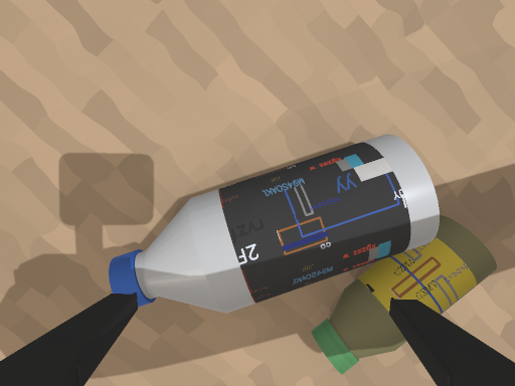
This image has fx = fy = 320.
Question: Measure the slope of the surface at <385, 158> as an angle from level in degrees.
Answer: 46

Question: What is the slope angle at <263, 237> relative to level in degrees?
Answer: 13

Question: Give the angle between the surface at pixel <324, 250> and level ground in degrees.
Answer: 14

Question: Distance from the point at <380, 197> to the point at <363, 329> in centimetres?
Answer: 8

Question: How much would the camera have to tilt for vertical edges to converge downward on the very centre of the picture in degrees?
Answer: 8

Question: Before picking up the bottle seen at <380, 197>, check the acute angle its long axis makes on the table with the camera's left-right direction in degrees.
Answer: 18

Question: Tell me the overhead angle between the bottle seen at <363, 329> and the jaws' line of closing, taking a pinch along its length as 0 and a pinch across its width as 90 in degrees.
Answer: 39

